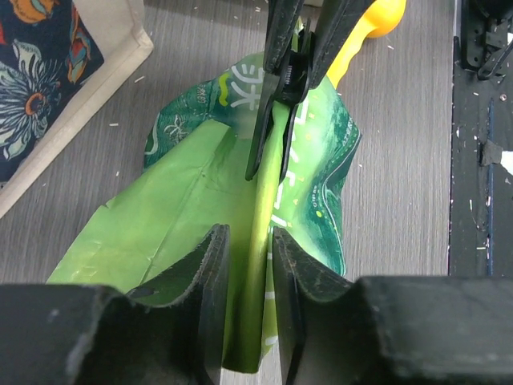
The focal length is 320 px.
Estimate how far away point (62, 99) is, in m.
0.23
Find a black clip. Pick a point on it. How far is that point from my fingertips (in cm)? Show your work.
Where the fingertips would meet: pixel (250, 232), depth ≈ 14.9 cm
Black clip: pixel (285, 86), depth ≈ 15.1 cm
Forward = object depth - fingertip depth = 15.1 - 14.9 = 0.2 cm
Right of the fingertips ≈ 1.7 cm
Down from the fingertips ≈ -7.0 cm
Distance = √(forward² + right² + down²) = √(0.2² + 1.7² + (-7.0)²) = 7.2 cm
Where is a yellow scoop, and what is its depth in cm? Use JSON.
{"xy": [381, 18], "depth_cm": 33.0}
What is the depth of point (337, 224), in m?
0.21
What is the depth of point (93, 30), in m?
0.23
